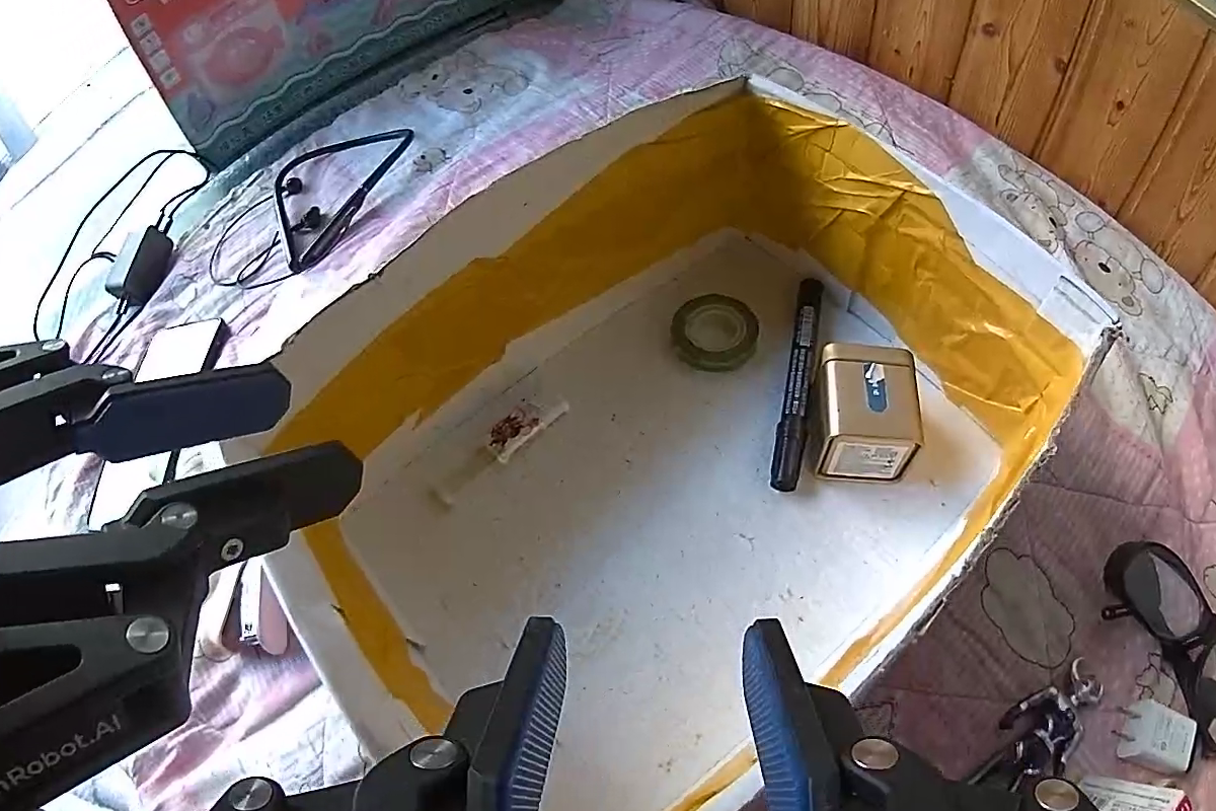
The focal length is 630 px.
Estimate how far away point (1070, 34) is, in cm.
30.3
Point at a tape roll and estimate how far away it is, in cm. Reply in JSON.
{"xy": [714, 332], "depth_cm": 33.4}
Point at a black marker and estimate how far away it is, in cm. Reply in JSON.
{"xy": [800, 386], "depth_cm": 30.7}
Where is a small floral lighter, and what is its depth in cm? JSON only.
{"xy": [517, 428], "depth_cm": 31.0}
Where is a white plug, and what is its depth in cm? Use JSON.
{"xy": [1158, 735], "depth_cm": 21.3}
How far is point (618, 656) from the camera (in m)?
0.270
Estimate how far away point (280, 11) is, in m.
0.417
